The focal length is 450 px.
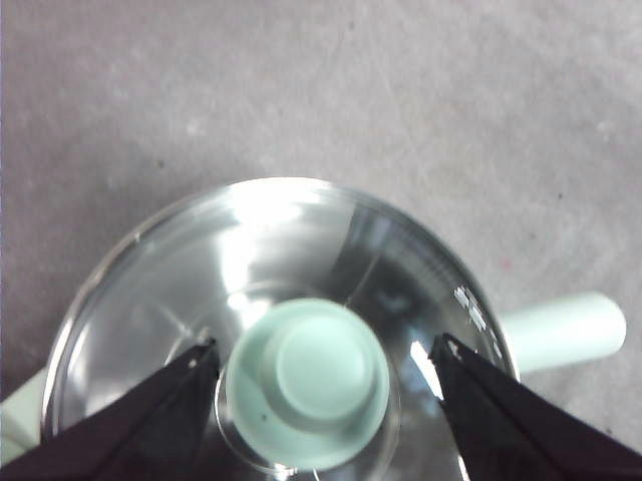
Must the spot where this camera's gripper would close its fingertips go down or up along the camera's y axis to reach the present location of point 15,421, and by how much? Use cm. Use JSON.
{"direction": "down", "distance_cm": 5.4}

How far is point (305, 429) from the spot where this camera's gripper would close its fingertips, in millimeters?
23

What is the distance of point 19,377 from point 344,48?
1.157ft

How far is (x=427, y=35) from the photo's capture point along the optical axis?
44.0 centimetres

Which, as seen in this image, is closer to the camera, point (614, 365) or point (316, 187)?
point (316, 187)

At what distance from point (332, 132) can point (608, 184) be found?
0.250 m

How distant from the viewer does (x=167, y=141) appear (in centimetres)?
34.4

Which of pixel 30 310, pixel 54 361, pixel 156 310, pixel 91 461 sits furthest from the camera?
pixel 30 310

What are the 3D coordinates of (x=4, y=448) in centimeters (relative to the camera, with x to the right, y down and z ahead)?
(-13.8, 8.9, 19.3)

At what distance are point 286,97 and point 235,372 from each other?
0.957ft

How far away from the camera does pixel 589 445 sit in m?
0.072

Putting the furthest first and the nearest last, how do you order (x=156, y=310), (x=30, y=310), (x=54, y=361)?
(x=30, y=310)
(x=156, y=310)
(x=54, y=361)

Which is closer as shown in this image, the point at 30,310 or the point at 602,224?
the point at 30,310

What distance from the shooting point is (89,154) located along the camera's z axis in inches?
12.96

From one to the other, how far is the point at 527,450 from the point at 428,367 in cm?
11.1

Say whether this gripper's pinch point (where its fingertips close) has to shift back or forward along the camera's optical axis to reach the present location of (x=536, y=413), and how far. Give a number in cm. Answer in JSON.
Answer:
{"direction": "back", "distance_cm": 4.2}

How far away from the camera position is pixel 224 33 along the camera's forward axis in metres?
0.395

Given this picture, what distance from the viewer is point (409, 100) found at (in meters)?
0.404

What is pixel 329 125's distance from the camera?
1.237ft

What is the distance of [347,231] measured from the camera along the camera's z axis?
0.642ft

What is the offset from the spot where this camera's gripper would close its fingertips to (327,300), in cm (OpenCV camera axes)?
(-0.1, -0.2, 9.0)

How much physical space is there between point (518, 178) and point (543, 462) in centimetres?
35.5

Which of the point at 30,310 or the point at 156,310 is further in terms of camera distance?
the point at 30,310

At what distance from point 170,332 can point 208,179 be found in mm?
175

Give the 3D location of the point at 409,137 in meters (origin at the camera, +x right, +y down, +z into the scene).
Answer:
(0.069, -0.088, 0.387)

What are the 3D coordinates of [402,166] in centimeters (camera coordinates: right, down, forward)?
(6.1, -6.1, 37.4)

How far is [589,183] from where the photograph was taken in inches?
15.84
